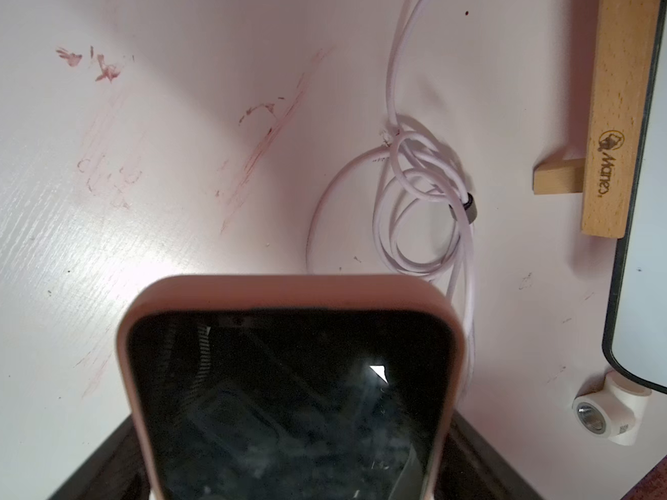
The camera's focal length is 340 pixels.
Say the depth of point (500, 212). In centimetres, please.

26.9 cm.

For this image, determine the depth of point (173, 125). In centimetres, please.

16.3 cm.

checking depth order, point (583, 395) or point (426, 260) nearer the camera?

Point (426, 260).

